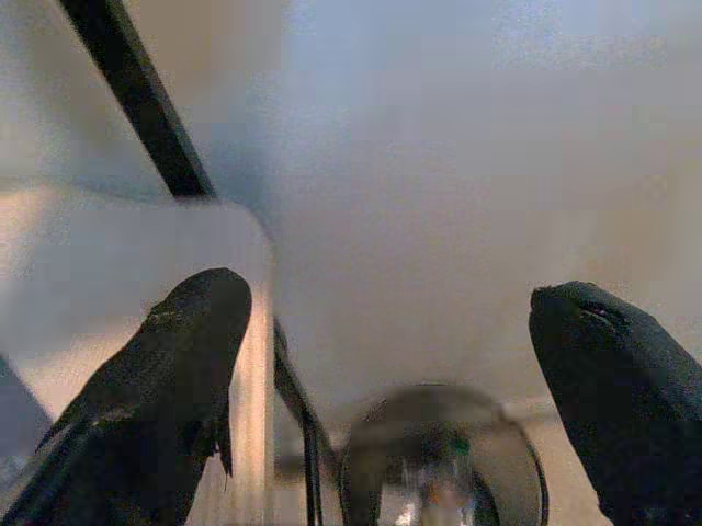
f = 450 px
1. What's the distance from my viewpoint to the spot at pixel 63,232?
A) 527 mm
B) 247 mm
B
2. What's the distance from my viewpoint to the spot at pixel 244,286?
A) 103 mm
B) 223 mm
A
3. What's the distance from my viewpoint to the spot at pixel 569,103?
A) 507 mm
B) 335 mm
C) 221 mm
B
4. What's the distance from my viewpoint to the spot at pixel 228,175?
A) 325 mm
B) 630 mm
A
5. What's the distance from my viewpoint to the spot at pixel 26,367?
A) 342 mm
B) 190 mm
B
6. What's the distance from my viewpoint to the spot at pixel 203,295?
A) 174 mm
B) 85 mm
B
